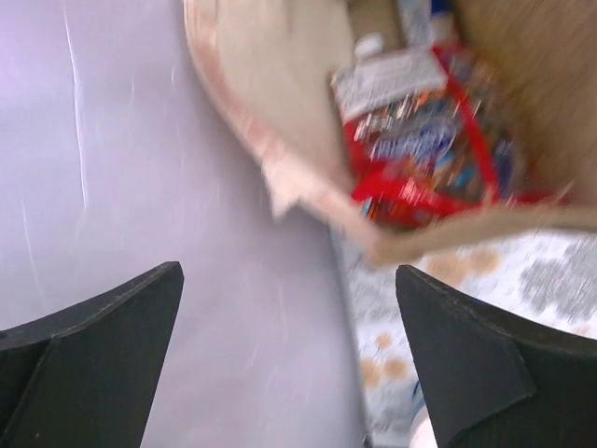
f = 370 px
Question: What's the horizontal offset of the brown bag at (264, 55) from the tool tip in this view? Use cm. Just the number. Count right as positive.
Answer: -2.4

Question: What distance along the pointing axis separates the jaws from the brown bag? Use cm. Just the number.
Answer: 24.7

